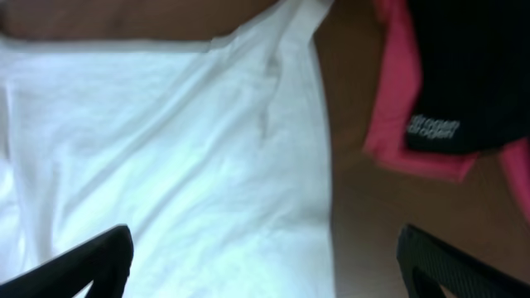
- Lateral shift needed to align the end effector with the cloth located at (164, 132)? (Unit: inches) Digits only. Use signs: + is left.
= 5.0
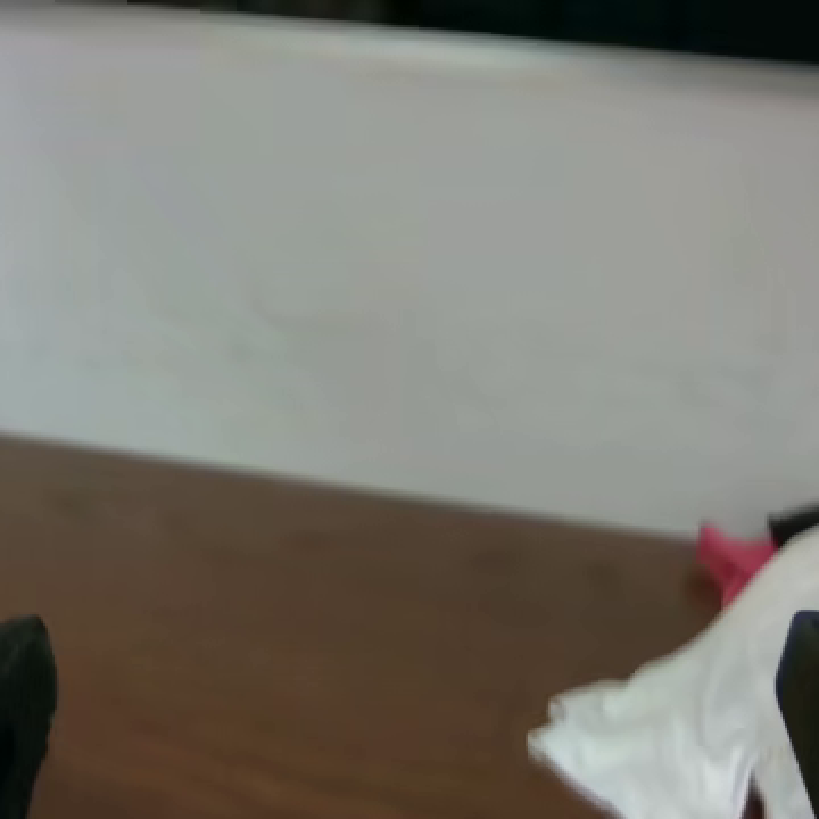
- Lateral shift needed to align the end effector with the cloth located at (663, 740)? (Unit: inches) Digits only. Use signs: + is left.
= -5.1
